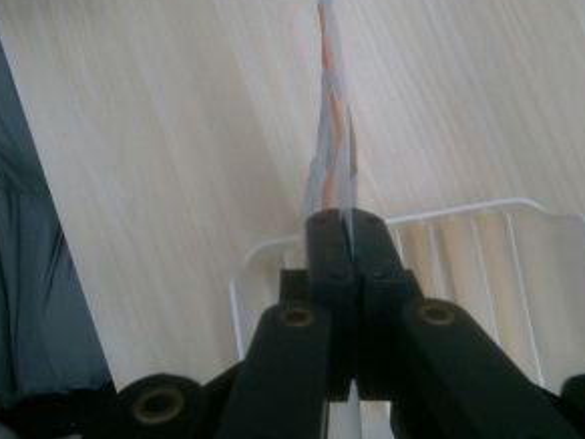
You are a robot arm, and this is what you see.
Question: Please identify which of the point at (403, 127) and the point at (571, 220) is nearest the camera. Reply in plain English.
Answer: It's the point at (571, 220).

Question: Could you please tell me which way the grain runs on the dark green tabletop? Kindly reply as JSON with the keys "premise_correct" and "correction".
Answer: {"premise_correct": false, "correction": "The tabletop is not dark green; it is a pale, light wood colour."}

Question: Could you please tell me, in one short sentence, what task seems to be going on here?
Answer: The gripper seems to be moving a thin, wrapper-like item over a tray.

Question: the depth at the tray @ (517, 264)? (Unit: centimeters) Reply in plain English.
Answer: The camera is 34.4 cm from the tray @ (517, 264).

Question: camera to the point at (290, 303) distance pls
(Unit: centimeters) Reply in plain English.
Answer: 7.6 cm or so.

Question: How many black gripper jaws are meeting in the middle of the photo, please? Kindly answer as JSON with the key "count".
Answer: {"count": 2}

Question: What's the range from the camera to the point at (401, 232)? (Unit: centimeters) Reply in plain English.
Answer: Estimated at 35.7 cm.

